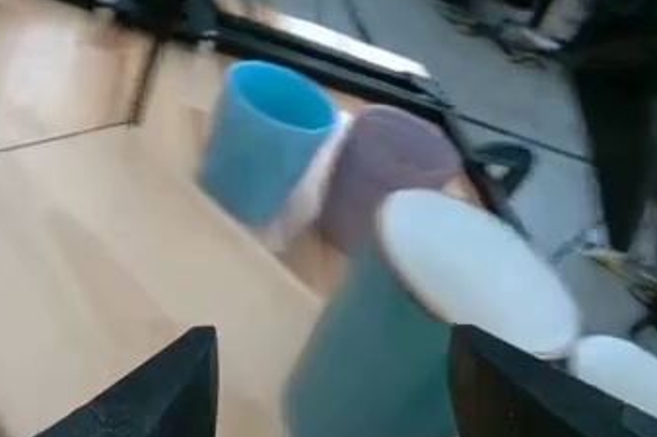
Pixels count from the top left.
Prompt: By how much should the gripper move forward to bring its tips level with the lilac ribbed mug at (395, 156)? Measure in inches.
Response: around 15.6 inches

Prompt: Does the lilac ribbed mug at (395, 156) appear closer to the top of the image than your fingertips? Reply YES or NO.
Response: YES

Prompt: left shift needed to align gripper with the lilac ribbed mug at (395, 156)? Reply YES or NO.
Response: NO

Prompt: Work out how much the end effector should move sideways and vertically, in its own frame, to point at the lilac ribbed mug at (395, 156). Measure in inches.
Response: right: 3.1 inches / down: 2.2 inches

